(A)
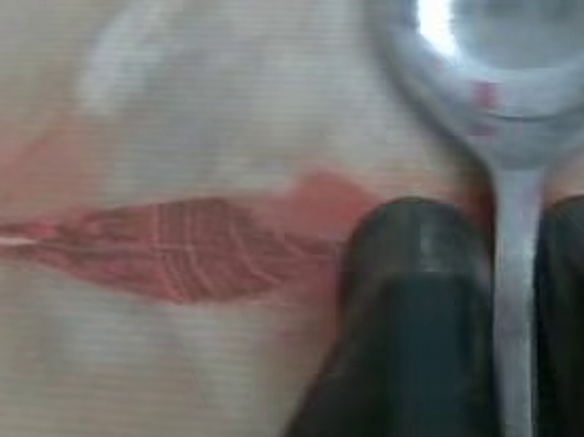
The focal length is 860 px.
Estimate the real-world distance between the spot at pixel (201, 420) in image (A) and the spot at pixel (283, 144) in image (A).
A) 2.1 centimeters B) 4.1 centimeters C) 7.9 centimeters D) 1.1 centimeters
B
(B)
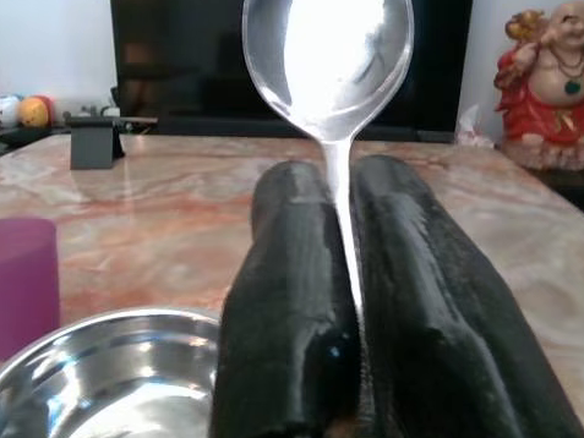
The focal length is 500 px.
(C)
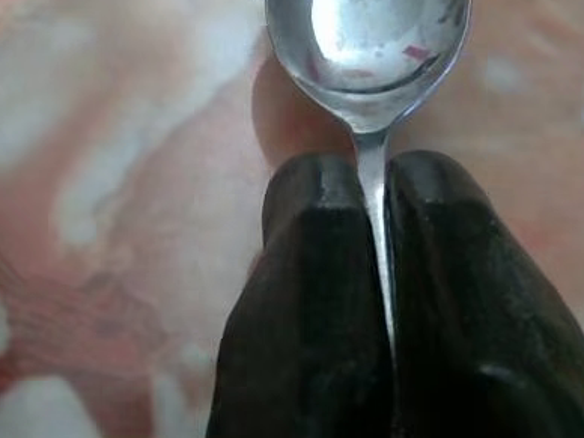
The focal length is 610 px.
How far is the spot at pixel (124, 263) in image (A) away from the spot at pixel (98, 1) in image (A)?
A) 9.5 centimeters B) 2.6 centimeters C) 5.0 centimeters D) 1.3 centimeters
C
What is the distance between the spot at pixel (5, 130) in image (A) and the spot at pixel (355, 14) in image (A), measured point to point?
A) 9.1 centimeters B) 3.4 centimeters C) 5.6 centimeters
C
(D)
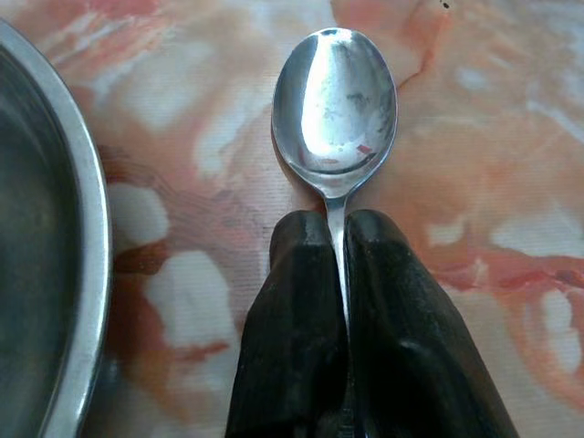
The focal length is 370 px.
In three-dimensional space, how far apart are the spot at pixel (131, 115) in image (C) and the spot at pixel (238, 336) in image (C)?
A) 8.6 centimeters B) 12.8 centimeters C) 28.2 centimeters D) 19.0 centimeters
A
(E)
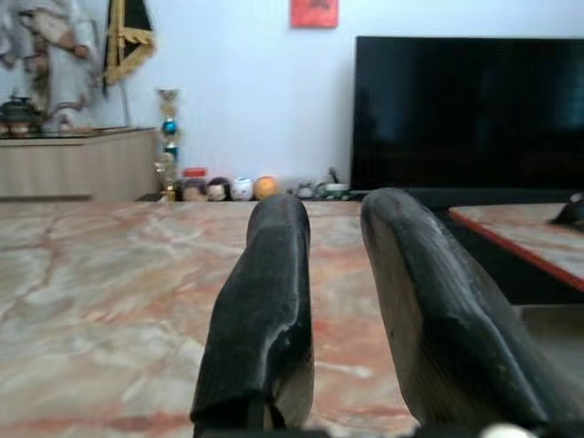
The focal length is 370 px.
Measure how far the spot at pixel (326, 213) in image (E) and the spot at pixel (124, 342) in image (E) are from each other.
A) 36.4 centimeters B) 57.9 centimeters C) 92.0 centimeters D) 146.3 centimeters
B
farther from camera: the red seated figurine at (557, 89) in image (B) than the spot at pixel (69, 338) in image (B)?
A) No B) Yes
B
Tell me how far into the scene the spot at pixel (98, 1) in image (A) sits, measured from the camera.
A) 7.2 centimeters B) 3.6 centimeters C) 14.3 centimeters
C
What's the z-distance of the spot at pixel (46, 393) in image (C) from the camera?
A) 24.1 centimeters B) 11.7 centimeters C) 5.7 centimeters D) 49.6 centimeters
B
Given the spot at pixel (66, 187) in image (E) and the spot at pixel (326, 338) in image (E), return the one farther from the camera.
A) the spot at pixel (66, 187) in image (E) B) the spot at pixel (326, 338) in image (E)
A
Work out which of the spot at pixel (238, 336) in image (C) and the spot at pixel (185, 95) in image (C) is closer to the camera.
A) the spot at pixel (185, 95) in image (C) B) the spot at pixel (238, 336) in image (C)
B
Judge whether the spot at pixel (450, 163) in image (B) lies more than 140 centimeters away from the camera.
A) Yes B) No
B
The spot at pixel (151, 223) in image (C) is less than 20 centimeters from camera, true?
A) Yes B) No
A
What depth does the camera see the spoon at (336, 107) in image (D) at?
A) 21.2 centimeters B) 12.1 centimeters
B
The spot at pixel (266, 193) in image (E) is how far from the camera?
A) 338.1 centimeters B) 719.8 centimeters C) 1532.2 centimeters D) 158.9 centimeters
D
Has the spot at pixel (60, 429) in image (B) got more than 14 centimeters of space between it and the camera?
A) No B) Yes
B
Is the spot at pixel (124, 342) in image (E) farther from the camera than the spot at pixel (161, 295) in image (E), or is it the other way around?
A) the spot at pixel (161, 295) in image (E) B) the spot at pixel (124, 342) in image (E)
A
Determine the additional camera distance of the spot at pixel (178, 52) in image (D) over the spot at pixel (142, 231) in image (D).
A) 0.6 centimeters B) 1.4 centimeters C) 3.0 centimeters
C
